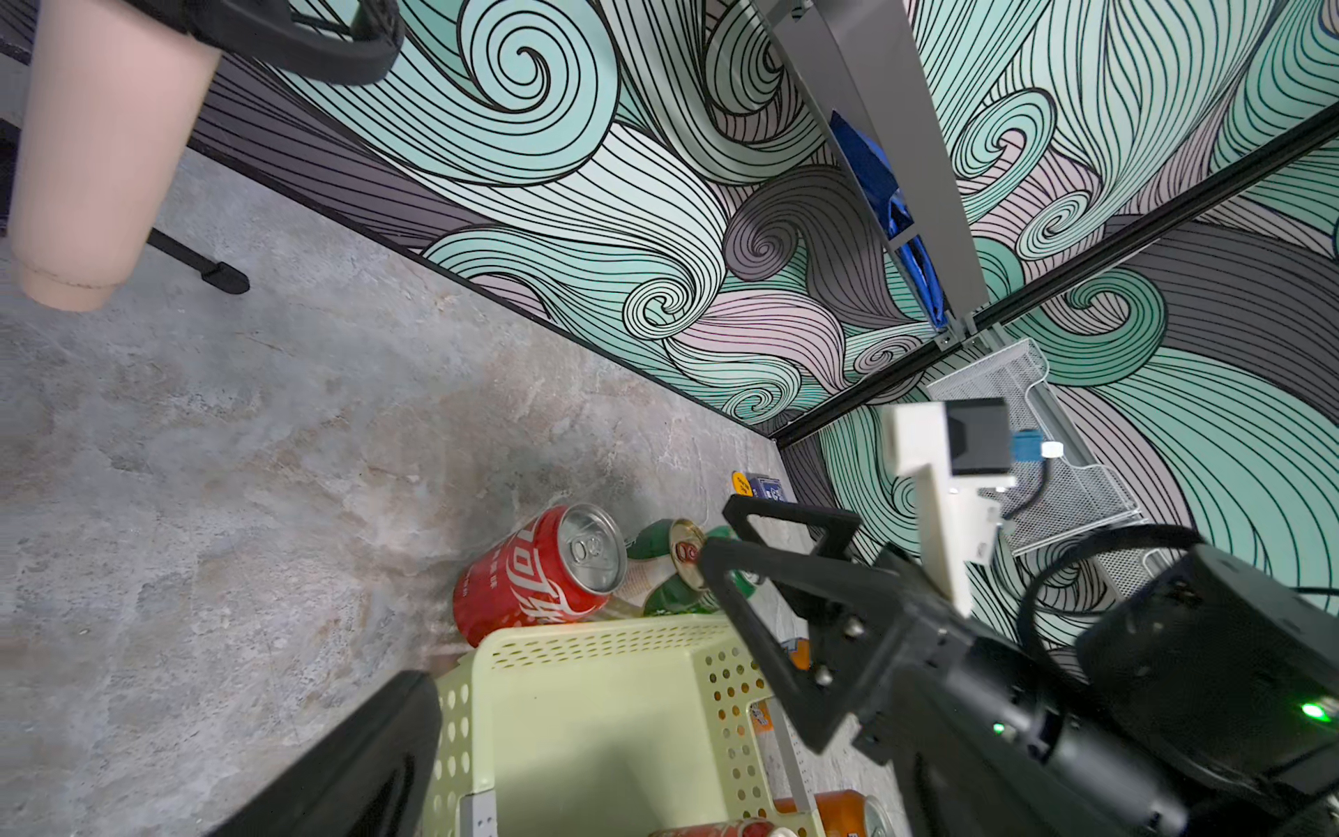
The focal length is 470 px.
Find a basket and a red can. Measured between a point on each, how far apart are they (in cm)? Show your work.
Basket: at (597, 730), depth ≈ 35.6 cm
Red can: at (551, 573), depth ≈ 26.6 cm
Offset across the image ≈ 13.9 cm
Depth offset = 35.6 - 26.6 = 9.0 cm
Total distance = sqrt(offset across the image^2 + depth offset^2) = sqrt(13.9^2 + 9.0^2) = 16.6 cm
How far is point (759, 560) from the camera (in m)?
0.201
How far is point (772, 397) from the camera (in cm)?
89.5
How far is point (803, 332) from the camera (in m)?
0.755
